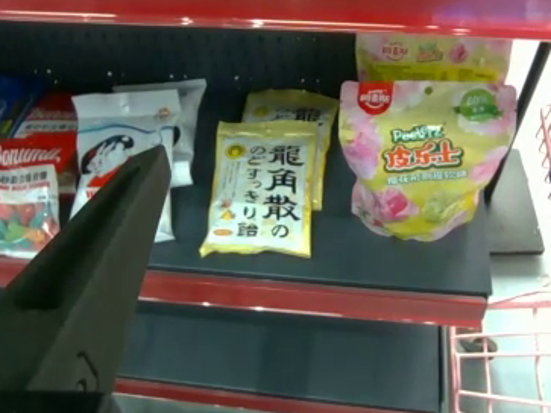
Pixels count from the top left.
### Between the yellow bag at x=261, y=189 and the point at x=32, y=59, which is nearer the lens? Format: JSON
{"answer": "yellow bag at x=261, y=189"}

### What is the true 3D distance from the yellow bag at x=261, y=189 to the point at x=32, y=59, in millimetres? Format: JSON
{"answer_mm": 416}

### If you measured straight from the point at x=454, y=304 to the point at x=362, y=110 with a ruler, what would you get, in millimetres? Format: JSON
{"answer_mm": 262}

### If I'm looking through this camera, how far away is the point at x=443, y=75, in millimetres? Format: JSON
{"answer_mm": 545}

### From where this photo was taken, how far away is the point at x=362, y=110, in millimetres? Format: JSON
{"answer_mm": 486}

### In the actual world, the point at x=154, y=113 is how far from the point at x=383, y=312, in millimetres? Format: JSON
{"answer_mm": 390}

